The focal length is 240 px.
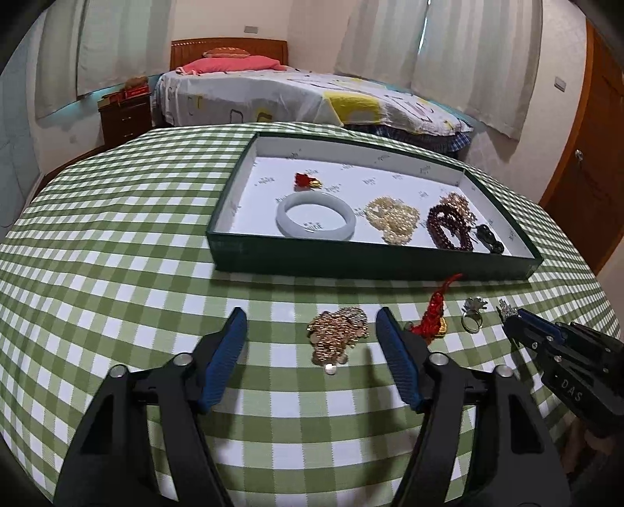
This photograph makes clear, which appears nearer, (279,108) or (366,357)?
(366,357)

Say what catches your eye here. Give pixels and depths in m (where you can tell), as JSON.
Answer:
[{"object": "green checked cloth", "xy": [117, 254], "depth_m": 0.152}, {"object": "white bangle", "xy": [316, 220]}, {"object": "red knot charm", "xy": [433, 320], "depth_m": 0.138}, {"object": "nightstand", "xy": [125, 117], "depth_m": 1.222}, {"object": "pearl strand", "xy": [394, 218]}, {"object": "green tray", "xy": [351, 261], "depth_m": 0.154}]

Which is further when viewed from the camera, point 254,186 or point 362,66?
point 362,66

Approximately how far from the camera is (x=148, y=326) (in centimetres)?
11.8

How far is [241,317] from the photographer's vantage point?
0.112 meters

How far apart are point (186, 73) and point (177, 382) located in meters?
2.128

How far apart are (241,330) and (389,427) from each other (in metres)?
0.093

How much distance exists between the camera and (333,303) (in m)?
0.153

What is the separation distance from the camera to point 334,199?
22.4 cm

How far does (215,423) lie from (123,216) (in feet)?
0.681

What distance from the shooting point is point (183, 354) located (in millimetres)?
73

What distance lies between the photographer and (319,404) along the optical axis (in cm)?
10.5

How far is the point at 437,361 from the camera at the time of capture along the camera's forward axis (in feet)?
0.232

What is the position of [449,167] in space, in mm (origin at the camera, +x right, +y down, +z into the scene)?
(217, -133, 317)

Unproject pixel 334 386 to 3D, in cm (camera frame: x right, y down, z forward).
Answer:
(1.2, 7.2, 11.3)

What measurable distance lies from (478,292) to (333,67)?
2.453m

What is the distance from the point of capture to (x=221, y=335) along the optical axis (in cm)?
8.9

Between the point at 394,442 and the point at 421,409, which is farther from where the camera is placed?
the point at 394,442
